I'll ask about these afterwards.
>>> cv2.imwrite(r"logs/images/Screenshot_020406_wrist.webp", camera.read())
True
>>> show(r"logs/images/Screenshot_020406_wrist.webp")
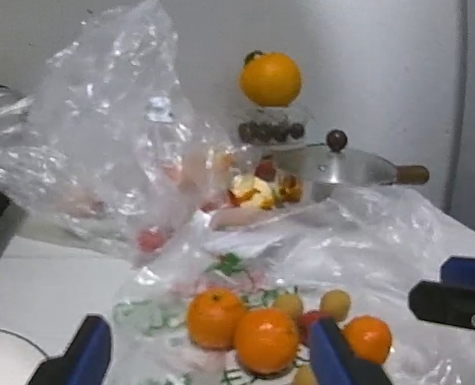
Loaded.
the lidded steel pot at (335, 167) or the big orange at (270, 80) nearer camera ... The lidded steel pot.
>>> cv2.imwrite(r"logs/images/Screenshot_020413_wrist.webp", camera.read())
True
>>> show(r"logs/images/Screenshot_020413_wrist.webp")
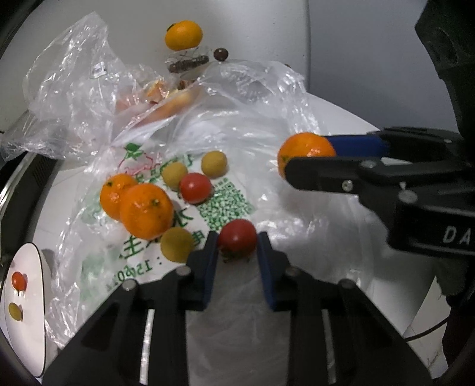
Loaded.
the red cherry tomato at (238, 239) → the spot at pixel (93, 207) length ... 172 mm.
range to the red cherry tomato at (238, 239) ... 109 mm.
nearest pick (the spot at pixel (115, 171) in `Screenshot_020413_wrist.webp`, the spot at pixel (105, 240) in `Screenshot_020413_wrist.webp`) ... The spot at pixel (105, 240) in `Screenshot_020413_wrist.webp`.
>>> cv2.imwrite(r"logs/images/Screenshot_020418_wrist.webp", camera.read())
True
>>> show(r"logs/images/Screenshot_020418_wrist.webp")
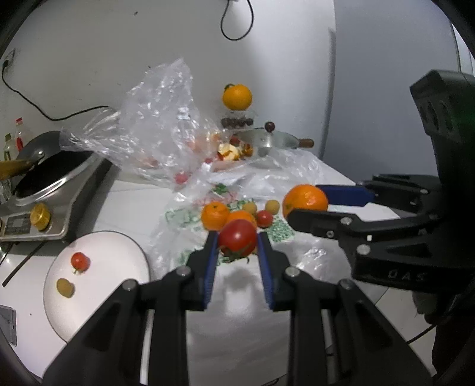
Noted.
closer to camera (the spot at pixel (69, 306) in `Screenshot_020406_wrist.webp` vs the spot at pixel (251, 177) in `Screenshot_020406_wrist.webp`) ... The spot at pixel (69, 306) in `Screenshot_020406_wrist.webp`.
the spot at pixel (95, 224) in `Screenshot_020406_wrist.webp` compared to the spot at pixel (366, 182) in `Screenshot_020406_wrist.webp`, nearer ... The spot at pixel (95, 224) in `Screenshot_020406_wrist.webp`.
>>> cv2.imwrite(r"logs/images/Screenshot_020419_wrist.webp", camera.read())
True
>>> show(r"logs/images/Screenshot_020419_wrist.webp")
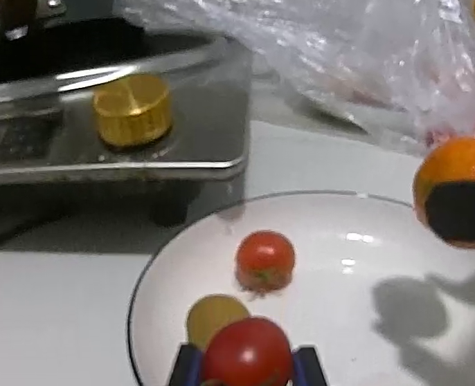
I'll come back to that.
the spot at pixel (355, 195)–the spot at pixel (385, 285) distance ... 55 mm.
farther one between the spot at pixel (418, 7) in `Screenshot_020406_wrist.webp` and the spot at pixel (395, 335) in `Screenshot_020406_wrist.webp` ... The spot at pixel (418, 7) in `Screenshot_020406_wrist.webp`.
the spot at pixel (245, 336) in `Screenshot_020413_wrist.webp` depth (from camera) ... 85 mm.
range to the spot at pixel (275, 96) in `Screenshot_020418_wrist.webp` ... 686 mm.
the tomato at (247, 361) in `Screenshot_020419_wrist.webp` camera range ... 104 mm.
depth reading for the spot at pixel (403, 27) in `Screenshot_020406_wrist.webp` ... 754 mm.
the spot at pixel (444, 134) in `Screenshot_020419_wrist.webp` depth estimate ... 366 mm.
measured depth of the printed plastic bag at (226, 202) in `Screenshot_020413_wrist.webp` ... 161 mm.
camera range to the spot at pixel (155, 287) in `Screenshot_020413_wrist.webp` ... 68 mm.
